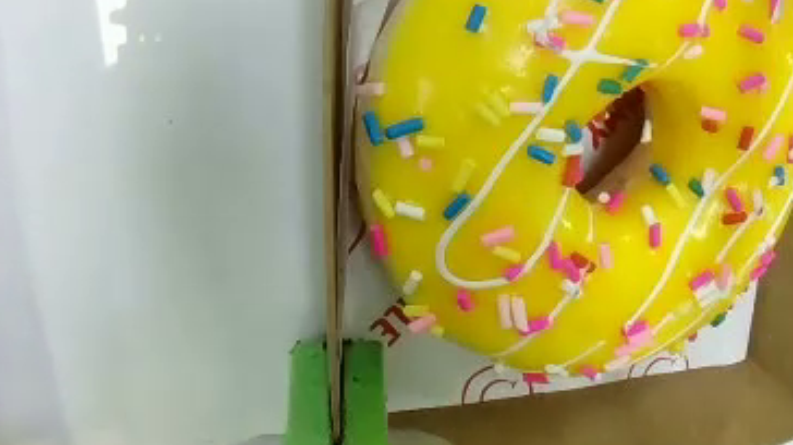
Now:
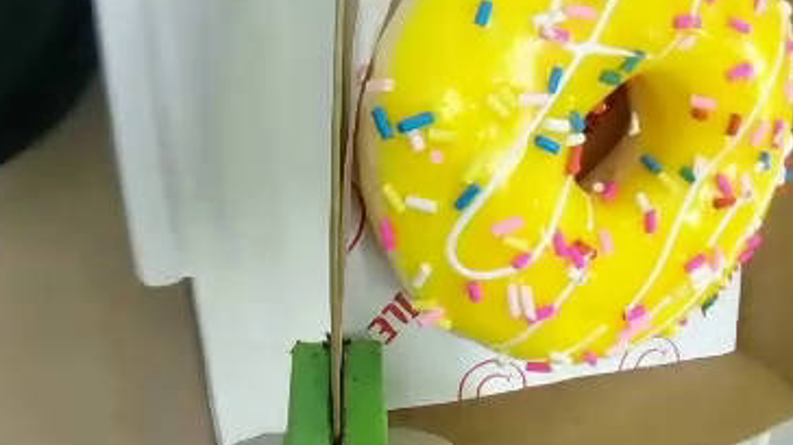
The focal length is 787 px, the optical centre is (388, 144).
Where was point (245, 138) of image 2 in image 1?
[43, 210]
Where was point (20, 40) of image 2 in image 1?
out of view
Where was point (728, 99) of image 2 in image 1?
moved
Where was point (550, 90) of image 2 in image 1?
moved
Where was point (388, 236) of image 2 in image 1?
moved
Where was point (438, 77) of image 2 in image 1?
moved
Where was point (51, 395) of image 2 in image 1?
out of view
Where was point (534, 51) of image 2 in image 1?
moved
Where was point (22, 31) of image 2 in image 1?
out of view
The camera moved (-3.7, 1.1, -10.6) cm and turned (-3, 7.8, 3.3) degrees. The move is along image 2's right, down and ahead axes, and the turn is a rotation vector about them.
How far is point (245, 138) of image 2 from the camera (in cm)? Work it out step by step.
In image 1: (43, 210)
Lens distortion: too large to triangulate
Depth ≈ 22.9 cm
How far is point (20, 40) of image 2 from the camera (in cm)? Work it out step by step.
In image 1: out of view, so can't triangulate
Depth ≈ 19.8 cm
